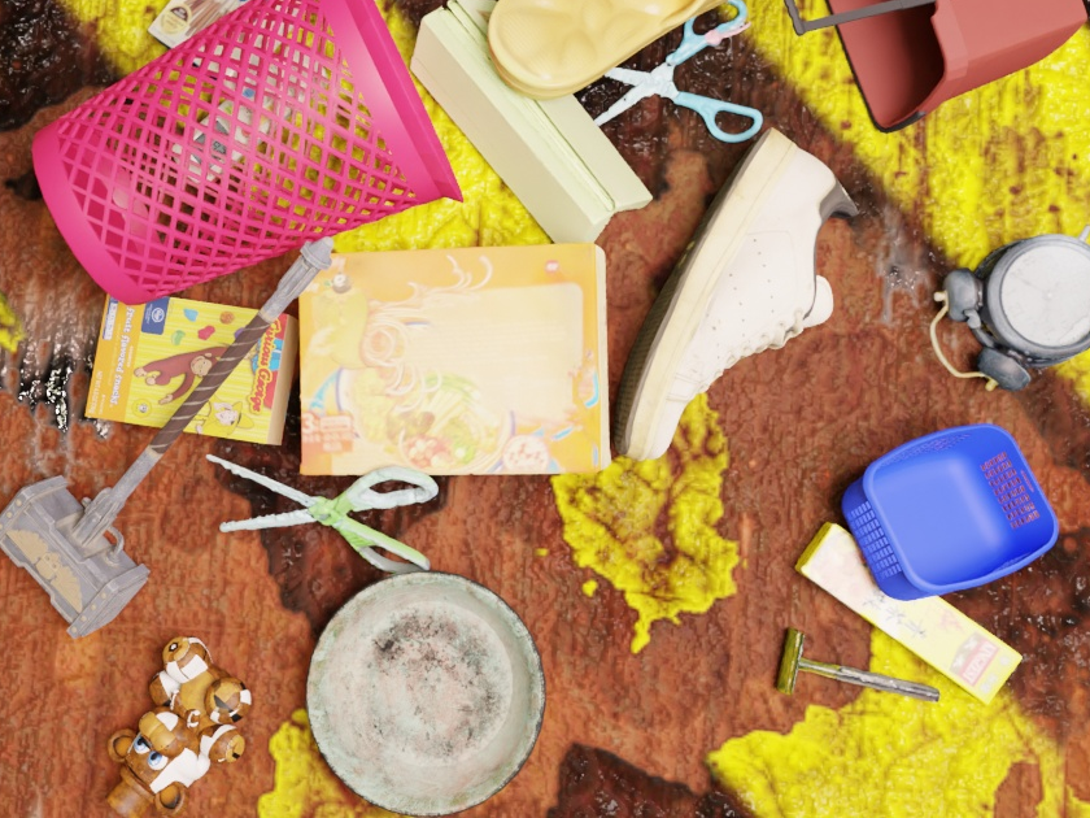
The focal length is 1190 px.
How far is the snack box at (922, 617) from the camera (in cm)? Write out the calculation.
Edge pixels: (809, 543), (1005, 683)
Physical size parallel to the image plane ≈ 15.9 cm
Apparent size = √((1005 - 809)² + (683 - 543)²) = 241 px
Distance from the camera = focal length · physical size / apparent size = 1190 · 15.9 / 241 = 78.5 cm
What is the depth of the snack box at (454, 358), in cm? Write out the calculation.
Edge pixels: (300, 358), (607, 358)
Physical size parallel to the image plane ≈ 20.2 cm
Apparent size = 607 - 300 = 307 px
Distance from the camera = focal length · physical size / apparent size = 1190 · 20.2 / 307 = 78.3 cm
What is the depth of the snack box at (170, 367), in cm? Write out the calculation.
Edge pixels: (96, 350), (292, 381)
Physical size parallel to the image plane ≈ 13.8 cm
Apparent size = √((292 - 96)² + (381 - 350)²) = 198 px
Distance from the camera = focal length · physical size / apparent size = 1190 · 13.8 / 198 = 82.9 cm
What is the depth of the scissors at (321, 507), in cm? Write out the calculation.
Edge pixels: (214, 463), (431, 476)
Physical size parallel to the image plane ≈ 14.1 cm
Apparent size = √((431 - 214)² + (476 - 463)²) = 217 px
Distance from the camera = focal length · physical size / apparent size = 1190 · 14.1 / 217 = 77.3 cm
